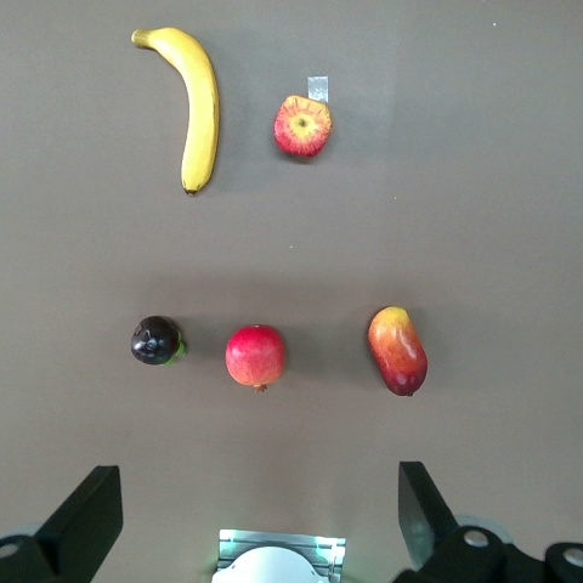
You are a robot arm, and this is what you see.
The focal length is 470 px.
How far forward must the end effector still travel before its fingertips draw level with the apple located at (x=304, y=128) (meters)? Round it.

0.38 m

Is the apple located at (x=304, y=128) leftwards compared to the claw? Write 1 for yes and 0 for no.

0

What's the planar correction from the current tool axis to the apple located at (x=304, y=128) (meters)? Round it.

right by 0.02 m, then up by 0.22 m

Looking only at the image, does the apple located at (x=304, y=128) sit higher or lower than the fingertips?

higher

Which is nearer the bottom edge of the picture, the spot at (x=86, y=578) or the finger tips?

the spot at (x=86, y=578)

